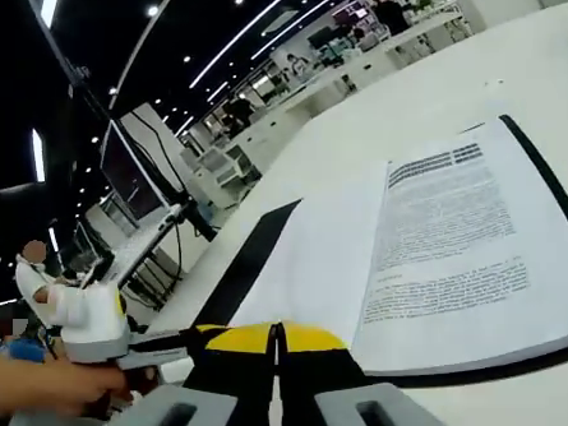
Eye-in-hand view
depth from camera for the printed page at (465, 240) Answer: Roughly 18.1 cm.
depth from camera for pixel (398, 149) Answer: Roughly 40.1 cm.
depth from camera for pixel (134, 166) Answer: Roughly 51.9 cm.
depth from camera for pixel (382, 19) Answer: Roughly 329.9 cm.
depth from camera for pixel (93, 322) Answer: Roughly 17.7 cm.
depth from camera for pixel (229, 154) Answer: Roughly 333.5 cm.
